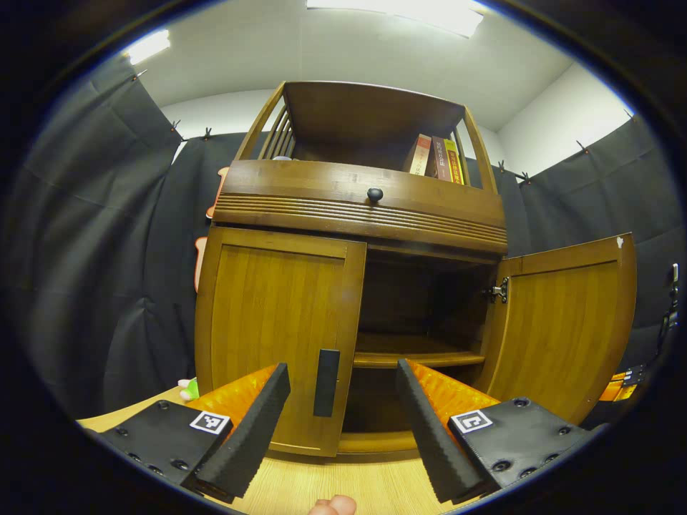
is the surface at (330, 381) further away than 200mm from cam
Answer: Yes.
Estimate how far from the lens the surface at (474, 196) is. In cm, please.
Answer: I'd say 39.3cm.
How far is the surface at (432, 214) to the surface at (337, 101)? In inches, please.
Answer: The distance is about 21.7in.
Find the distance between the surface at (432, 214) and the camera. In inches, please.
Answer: It's about 15.0in away.
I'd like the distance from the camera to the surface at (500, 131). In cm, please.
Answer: Somewhere near 158.4cm.
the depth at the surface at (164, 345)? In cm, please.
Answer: Roughly 72.1cm from the viewpoint.
